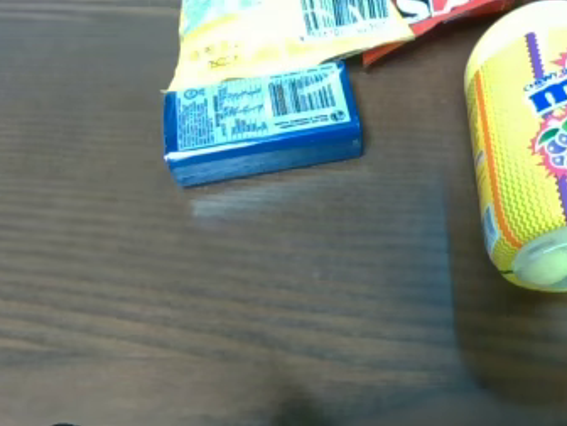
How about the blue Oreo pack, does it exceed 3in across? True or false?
False.

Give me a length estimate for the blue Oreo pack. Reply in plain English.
The longest side of the blue Oreo pack is approximately 3.0in.

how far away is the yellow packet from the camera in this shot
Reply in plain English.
In this image, the depth of the yellow packet is roughly 9.2in.

